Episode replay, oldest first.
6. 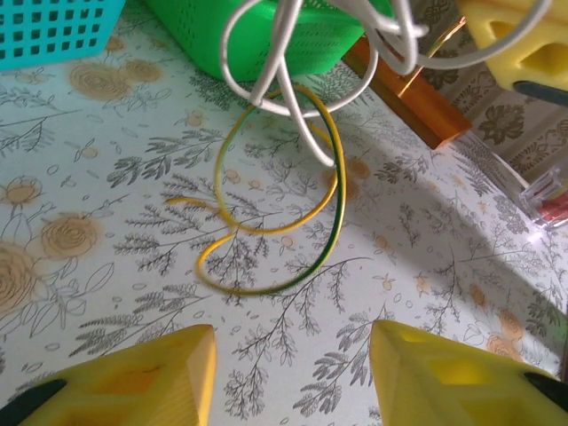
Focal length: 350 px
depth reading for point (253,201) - 26.7 centimetres
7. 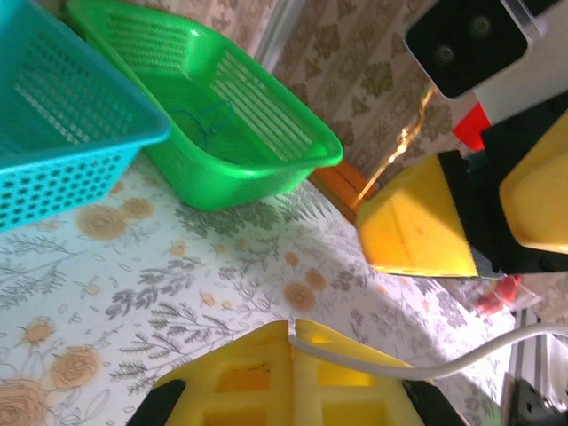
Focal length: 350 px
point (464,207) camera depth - 15.4 centimetres
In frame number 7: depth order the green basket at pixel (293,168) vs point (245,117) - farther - Point (245,117)
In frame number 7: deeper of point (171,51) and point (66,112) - Point (171,51)
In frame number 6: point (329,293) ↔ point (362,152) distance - 18.5 centimetres
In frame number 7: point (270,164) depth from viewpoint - 37.2 centimetres
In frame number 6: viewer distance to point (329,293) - 24.7 centimetres
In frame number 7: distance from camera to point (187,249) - 36.3 centimetres
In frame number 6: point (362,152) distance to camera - 37.5 centimetres
